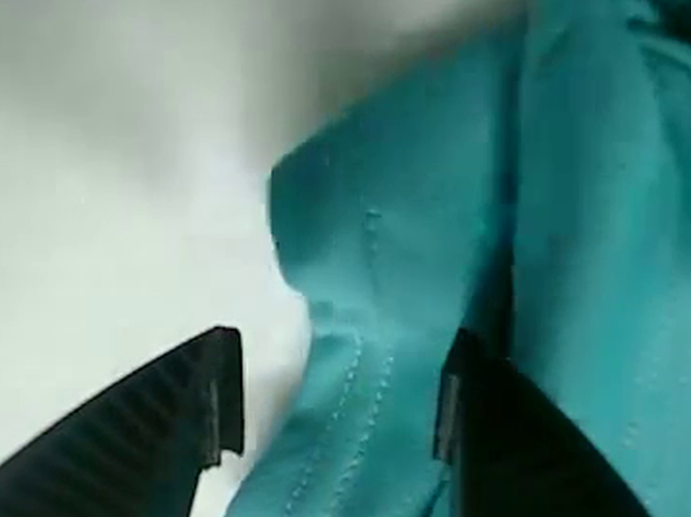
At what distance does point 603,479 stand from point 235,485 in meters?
0.09

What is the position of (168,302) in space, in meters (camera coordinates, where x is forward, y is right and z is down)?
(0.150, -0.031, 0.008)

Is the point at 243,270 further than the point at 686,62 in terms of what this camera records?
Yes

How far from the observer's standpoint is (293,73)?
12.4cm

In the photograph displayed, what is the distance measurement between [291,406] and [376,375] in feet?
0.06

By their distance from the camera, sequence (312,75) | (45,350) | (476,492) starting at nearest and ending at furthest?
(476,492), (312,75), (45,350)

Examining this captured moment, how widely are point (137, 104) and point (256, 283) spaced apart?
3.6cm

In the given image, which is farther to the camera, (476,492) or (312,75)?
(312,75)

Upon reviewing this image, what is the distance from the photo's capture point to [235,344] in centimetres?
12.9

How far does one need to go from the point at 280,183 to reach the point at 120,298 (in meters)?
0.04

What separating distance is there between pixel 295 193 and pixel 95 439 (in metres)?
0.05

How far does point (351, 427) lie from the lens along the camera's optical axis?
0.15 meters

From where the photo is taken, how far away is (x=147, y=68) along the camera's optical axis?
0.417 feet

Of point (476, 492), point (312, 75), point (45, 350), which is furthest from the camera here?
point (45, 350)

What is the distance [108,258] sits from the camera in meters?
0.15

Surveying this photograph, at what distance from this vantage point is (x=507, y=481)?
98mm

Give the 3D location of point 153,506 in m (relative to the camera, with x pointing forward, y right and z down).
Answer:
(0.095, -0.021, 0.027)

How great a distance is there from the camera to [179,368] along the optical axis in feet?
0.39

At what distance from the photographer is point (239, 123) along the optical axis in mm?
130

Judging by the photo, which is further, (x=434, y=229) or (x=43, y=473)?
(x=434, y=229)

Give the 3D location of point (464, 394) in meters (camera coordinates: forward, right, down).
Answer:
(0.115, 0.015, 0.018)

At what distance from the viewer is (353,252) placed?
13.1 centimetres
